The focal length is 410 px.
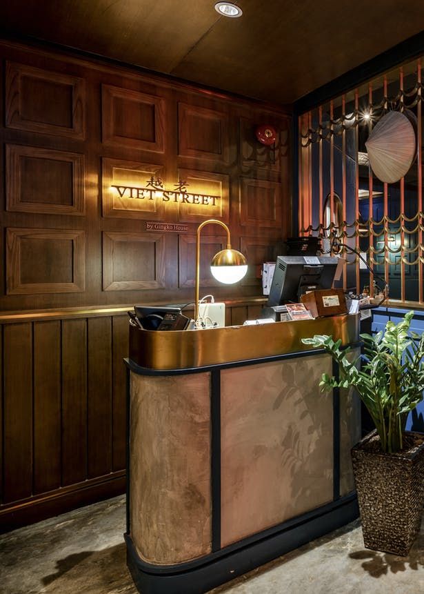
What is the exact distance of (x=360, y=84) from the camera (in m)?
3.23

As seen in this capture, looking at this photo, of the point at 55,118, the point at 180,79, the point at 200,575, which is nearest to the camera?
the point at 200,575

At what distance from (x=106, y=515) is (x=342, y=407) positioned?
1.67 m

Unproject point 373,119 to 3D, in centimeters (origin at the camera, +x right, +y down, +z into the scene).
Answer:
(128, -142, 325)

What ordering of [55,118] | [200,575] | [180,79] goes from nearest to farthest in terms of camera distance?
[200,575]
[55,118]
[180,79]

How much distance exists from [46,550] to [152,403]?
126cm

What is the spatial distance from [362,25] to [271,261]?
1.86 metres

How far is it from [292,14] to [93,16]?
1177 mm

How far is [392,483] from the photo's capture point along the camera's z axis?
2.10 meters

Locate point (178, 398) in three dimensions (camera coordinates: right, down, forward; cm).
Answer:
(-15, 46, 184)

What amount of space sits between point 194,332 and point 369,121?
2.49 m

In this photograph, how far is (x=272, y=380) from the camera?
2070 millimetres

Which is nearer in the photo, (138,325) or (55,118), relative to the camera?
(138,325)

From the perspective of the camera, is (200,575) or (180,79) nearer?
(200,575)

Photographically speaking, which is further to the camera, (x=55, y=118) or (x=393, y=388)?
(x=55, y=118)

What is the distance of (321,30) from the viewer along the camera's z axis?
260 cm

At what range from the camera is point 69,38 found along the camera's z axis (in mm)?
2619

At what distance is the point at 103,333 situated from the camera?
286 cm

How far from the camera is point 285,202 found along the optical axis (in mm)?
3836

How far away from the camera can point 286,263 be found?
2.63 meters

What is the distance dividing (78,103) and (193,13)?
947 mm

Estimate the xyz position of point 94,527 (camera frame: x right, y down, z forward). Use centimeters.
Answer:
(-73, 142, 252)

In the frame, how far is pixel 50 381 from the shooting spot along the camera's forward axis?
268cm
